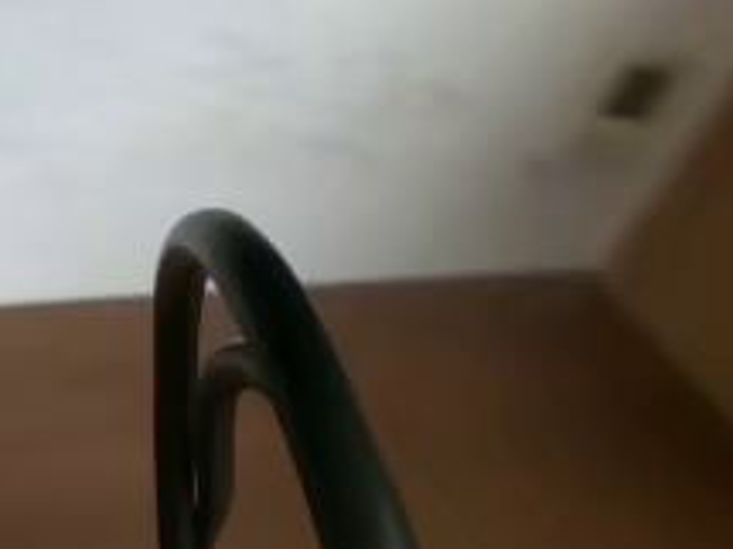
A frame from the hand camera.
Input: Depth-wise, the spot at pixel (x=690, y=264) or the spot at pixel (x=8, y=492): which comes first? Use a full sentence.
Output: Of the two, the spot at pixel (x=690, y=264) and the spot at pixel (x=8, y=492), the one nearest the camera is the spot at pixel (x=8, y=492).
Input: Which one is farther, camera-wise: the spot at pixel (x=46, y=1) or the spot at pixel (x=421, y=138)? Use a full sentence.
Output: Of the spot at pixel (x=46, y=1) and the spot at pixel (x=421, y=138), the more distant from the viewpoint is the spot at pixel (x=421, y=138).
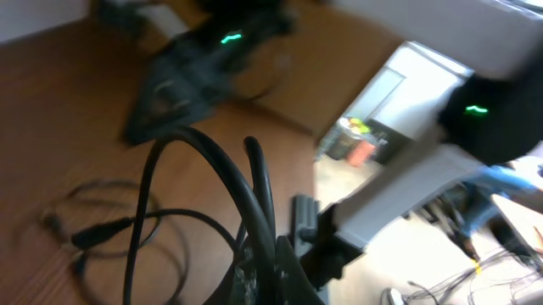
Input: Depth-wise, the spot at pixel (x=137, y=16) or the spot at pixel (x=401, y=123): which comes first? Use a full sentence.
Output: Of the two, the spot at pixel (x=137, y=16) and the spot at pixel (x=401, y=123), the one nearest the camera is the spot at pixel (x=137, y=16).
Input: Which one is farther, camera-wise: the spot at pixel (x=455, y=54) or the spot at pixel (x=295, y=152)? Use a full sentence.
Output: Of the spot at pixel (x=455, y=54) and the spot at pixel (x=295, y=152), the more distant from the viewpoint is the spot at pixel (x=295, y=152).
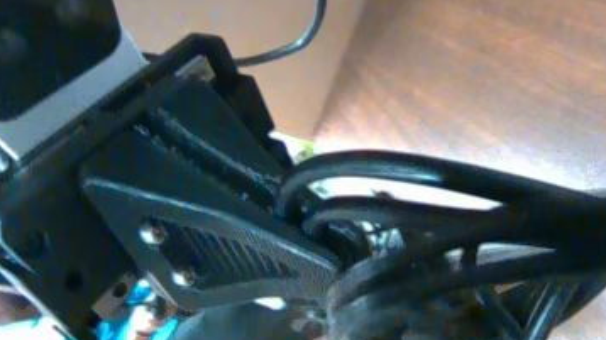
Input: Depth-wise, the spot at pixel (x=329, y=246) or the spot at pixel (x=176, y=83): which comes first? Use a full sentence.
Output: Of the two, the spot at pixel (x=329, y=246) and the spot at pixel (x=176, y=83), the one nearest the camera is the spot at pixel (x=329, y=246).
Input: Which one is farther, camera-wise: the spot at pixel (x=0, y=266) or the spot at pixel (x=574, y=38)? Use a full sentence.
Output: Of the spot at pixel (x=0, y=266) and the spot at pixel (x=574, y=38), the more distant from the viewpoint is the spot at pixel (x=574, y=38).
